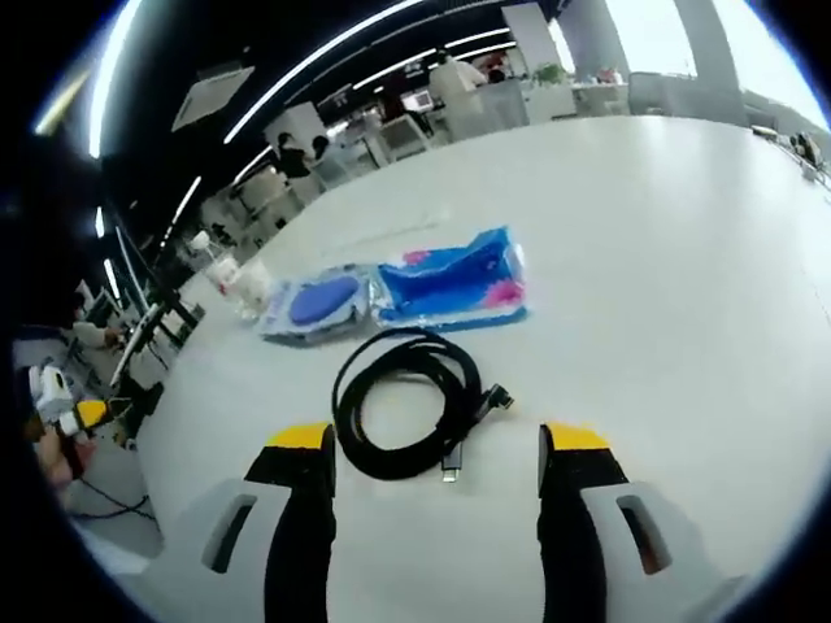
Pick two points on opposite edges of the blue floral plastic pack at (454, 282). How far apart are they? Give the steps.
Real size ≈ 13.8 cm
Opposite edges: (370, 294), (522, 273)
Apparent size = √((522 − 370)² + (294 − 273)²) = 153 px
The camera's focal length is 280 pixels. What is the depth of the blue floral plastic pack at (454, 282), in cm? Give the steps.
Distance = focal length × real size ÷ apparent size = 280 × 13.8 ÷ 153 = 25.3 cm
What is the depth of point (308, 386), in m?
0.23
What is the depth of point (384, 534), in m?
0.12
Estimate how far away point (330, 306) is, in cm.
29.6
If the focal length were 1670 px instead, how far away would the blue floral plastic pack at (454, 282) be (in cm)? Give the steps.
Distance = focal length × real size ÷ apparent size = 1670 × 13.8 ÷ 153 = 150.6 cm
